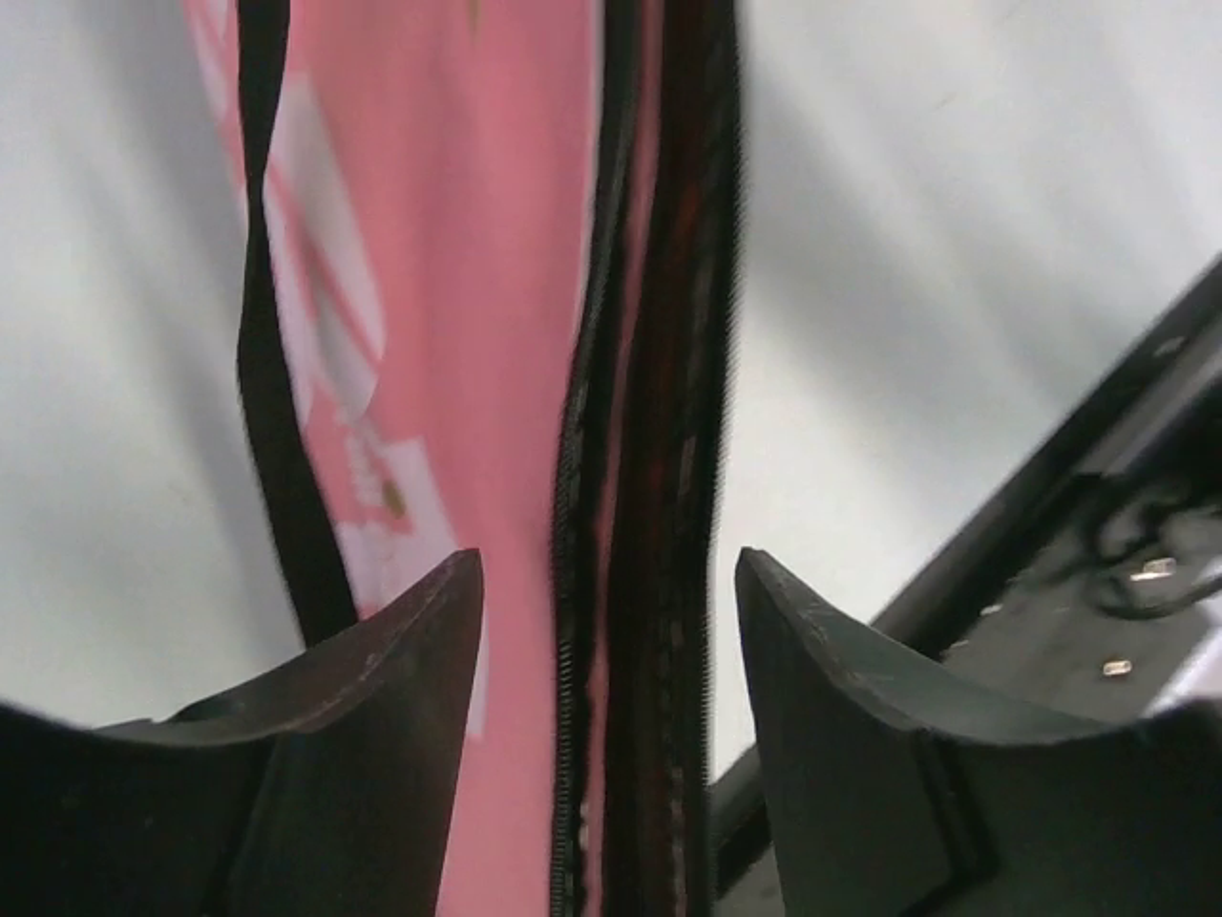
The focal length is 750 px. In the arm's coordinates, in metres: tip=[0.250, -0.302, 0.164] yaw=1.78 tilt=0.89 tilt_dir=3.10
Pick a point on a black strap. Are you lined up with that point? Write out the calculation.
Black strap: pixel (312, 564)
Going straight down, the gripper lands at: (502, 504)
Error right in the picture: about -0.070 m
Error up in the picture: about -0.020 m
Picture right, in the arm's axes = (cos(yaw), sin(yaw)) = (cos(1.78), sin(1.78)) = (-0.208, 0.978)
Picture up, in the arm's axes = (-sin(yaw), cos(yaw)) = (-0.978, -0.208)
Move = error right * picture right + error up * picture up = -0.070 * (-0.208, 0.978) + (-0.020) * (-0.978, -0.208) = (0.034, -0.064) m
New position = tip + move = (0.250, -0.302) + (0.034, -0.064) = (0.284, -0.366) m
Length of the move = sqrt(0.034^2 + (-0.064)^2) = 0.072 m
Lined up (within 0.02 m)? 0.072 >= 0.02, so no
